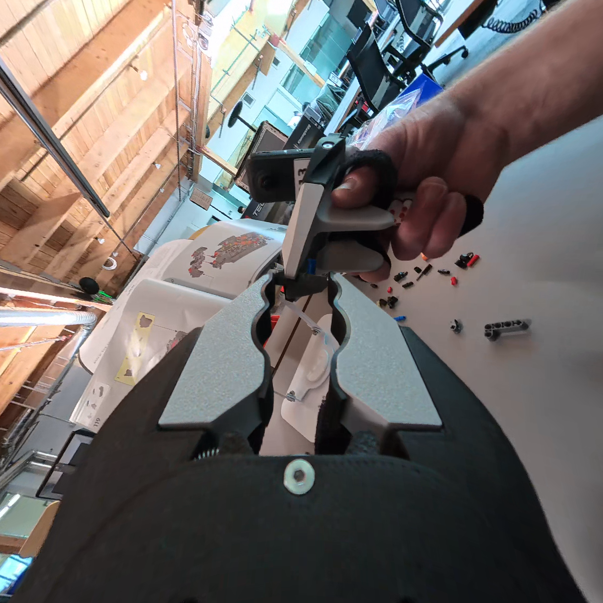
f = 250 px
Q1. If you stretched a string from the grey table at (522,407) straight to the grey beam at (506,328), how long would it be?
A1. 6.9 cm

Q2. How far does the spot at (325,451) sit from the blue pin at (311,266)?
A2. 25.8 cm

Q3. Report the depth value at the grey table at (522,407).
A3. 20.1 cm

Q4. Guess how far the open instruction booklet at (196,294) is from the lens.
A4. 37.3 cm

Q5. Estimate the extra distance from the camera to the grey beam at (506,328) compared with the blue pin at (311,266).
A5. 8.0 cm

